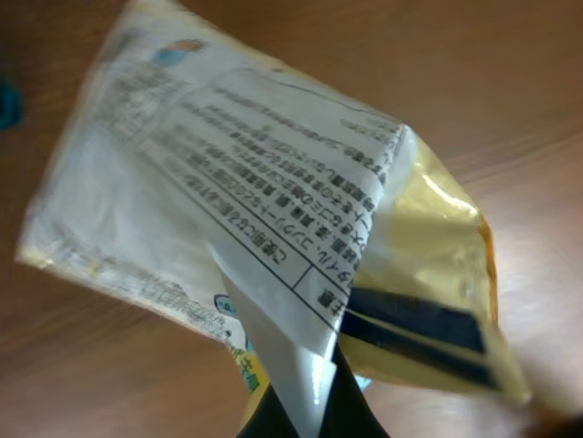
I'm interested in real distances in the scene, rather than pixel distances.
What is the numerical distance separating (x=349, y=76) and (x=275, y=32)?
2.76 inches

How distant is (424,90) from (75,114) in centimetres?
28.4

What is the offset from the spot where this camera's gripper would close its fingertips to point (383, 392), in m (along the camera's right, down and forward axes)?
(0.083, 0.133, 0.278)

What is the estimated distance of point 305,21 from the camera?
320 mm

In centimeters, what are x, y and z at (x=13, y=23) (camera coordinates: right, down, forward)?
(-19.0, -13.4, 28.1)

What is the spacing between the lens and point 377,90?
0.339m

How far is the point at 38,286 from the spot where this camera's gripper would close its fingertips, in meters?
0.282

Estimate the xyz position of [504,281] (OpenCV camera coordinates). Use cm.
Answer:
(21.9, 6.4, 38.9)

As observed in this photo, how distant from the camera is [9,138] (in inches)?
11.33

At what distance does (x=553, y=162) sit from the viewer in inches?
15.19

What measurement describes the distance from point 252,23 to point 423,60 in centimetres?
15.3

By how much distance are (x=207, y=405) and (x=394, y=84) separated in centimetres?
32.1

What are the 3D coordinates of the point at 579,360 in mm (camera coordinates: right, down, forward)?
(328, 161, 423)

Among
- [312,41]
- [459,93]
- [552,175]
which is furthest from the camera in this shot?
[552,175]

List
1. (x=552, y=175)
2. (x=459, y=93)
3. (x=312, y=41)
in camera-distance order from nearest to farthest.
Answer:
(x=312, y=41), (x=459, y=93), (x=552, y=175)

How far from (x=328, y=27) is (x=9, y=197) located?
0.274 meters

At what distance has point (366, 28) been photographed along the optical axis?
33.1 cm

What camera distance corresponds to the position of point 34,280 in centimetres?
30.1

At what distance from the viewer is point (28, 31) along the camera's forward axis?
283 millimetres

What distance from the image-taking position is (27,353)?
1.000 ft

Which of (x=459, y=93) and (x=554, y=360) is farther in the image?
(x=554, y=360)

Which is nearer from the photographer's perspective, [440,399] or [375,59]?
[375,59]

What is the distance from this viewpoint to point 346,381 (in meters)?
0.070

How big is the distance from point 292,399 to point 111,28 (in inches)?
12.28

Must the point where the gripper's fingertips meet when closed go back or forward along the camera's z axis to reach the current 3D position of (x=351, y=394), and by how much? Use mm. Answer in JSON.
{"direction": "back", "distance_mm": 29}

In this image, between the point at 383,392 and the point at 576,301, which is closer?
the point at 383,392

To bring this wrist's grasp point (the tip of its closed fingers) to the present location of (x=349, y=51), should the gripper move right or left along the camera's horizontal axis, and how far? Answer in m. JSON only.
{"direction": "right", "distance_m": 0.044}
